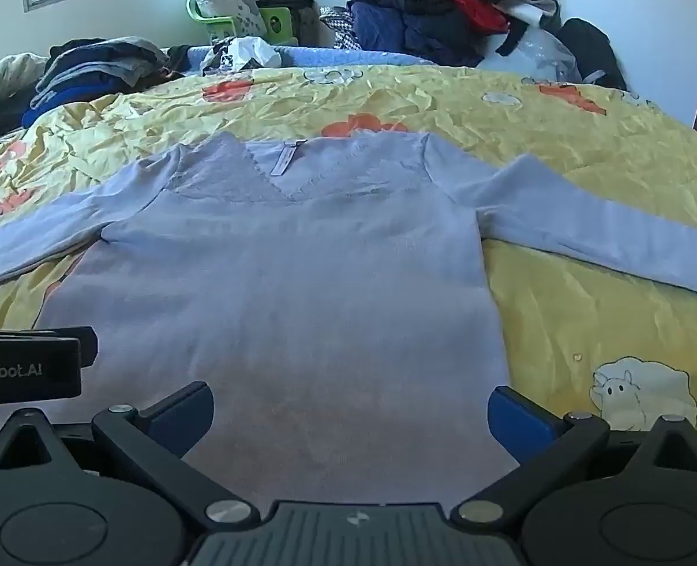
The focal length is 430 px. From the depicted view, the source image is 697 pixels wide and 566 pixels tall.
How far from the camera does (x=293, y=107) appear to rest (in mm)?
547

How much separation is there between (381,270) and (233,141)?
276mm

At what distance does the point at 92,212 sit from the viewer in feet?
1.13

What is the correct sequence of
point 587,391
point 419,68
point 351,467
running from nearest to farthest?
point 351,467
point 587,391
point 419,68

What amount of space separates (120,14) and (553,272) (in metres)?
2.43

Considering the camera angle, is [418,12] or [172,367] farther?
[418,12]

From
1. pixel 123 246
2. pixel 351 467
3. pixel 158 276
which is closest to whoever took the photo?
pixel 351 467

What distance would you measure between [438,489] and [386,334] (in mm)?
91

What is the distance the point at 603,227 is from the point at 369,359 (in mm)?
234

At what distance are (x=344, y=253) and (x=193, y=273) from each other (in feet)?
0.34

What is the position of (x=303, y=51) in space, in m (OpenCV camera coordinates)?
(-0.105, -0.529, 0.877)

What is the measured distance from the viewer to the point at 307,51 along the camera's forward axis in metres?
0.87

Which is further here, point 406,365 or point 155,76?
point 155,76

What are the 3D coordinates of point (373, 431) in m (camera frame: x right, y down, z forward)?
(0.011, 0.066, 0.185)

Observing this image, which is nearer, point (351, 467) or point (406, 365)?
point (351, 467)

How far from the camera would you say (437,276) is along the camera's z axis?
0.870 feet

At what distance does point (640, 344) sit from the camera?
215 mm

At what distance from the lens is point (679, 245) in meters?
0.29

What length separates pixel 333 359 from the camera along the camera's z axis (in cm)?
21.7

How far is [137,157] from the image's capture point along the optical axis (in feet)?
1.43

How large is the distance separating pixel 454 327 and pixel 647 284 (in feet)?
0.53

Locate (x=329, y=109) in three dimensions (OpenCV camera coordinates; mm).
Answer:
(-24, -216, 506)

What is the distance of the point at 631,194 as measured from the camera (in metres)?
0.36
